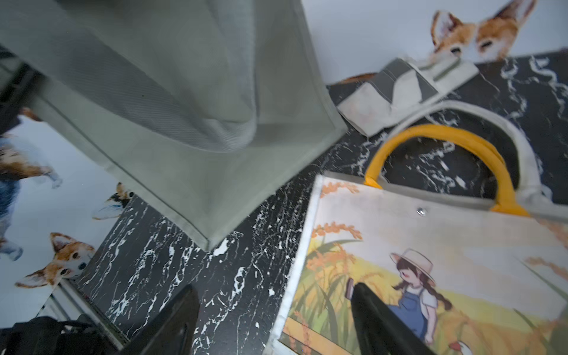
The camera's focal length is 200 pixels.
the bag near <464, 265> forward distance from tips along the tool axis:
0.10 m
hand lateral shift for the bag near <464, 265>:
Right by 0.22 m
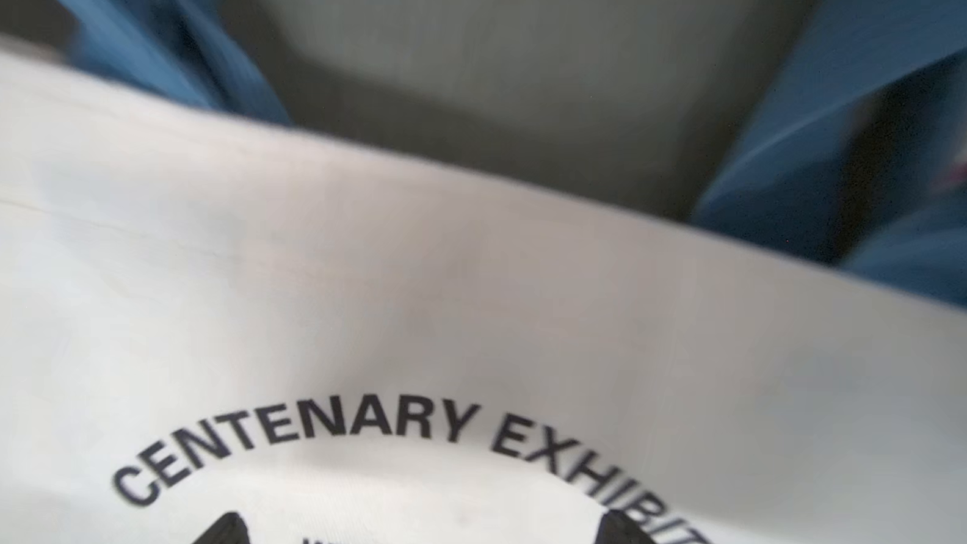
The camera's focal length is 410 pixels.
the canvas bag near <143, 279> forward distance from tips along the tool axis:
0.02 m
hand lateral shift for the canvas bag:
Left by 0.07 m
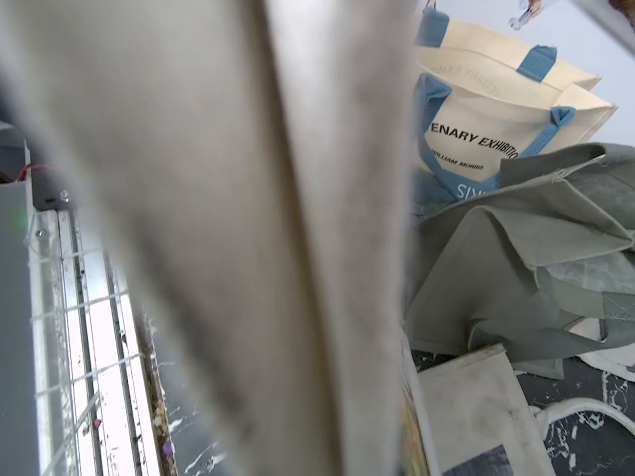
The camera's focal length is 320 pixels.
the grey-green bag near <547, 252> forward distance from tips along the tool axis:
0.18 m
hand lateral shift for the grey-green bag:
Right by 0.16 m
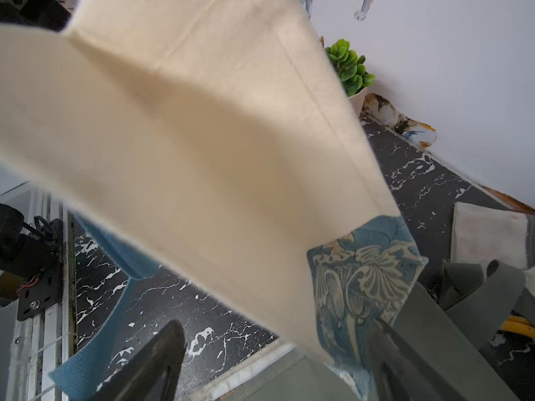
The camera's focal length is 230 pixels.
the small potted plant forward distance from tips along the tool axis:
0.38 m
hand lateral shift for the small potted plant:
Right by 0.12 m
